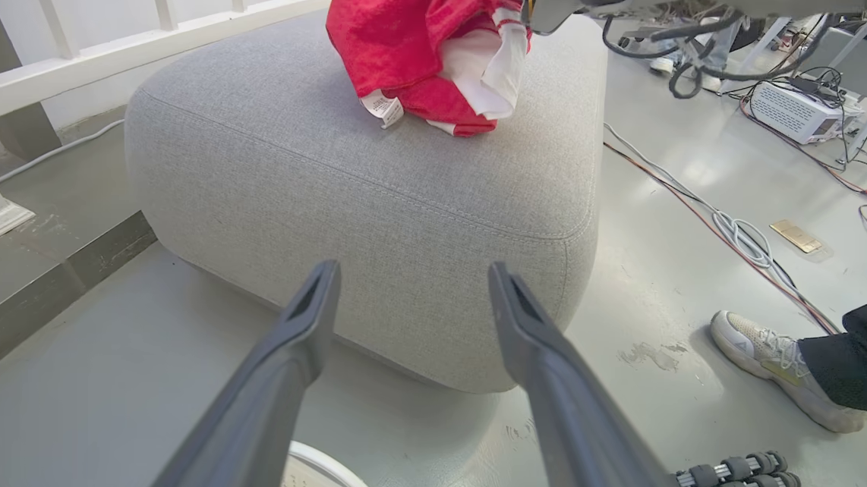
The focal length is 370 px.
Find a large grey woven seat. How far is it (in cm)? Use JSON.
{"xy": [372, 204], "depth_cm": 33.0}
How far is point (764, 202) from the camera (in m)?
1.157
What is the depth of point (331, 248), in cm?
35.6
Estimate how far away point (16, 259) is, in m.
0.487
